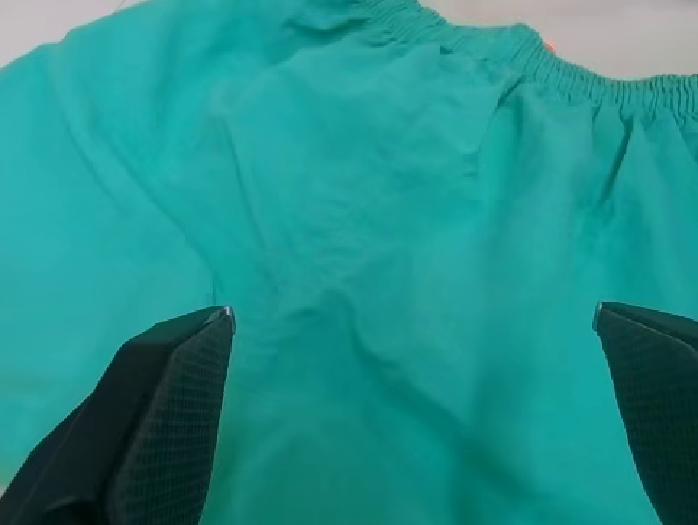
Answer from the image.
Of the point at (x=417, y=350) and the point at (x=414, y=184), which sits deeper in the scene?
The point at (x=414, y=184).

How far are the point at (x=64, y=232) and the point at (x=653, y=180) from each other? Measure in centimetres.
About 23.1 centimetres.

Estimate depth: the point at (x=110, y=195). Measure in centimetres.
About 23.5 centimetres.

depth from camera for the point at (x=649, y=380)
Measure in centimetres.
About 8.5 centimetres.

Give me the range from the camera to the point at (x=64, y=232). Measure in centimetres.
About 22.5 centimetres.

The point at (x=653, y=180) — depth? Measure in centimetres.
About 22.2 centimetres.

Along the viewing direction, how far away is the point at (x=280, y=321)? Measure in centimetres.
About 19.9 centimetres.

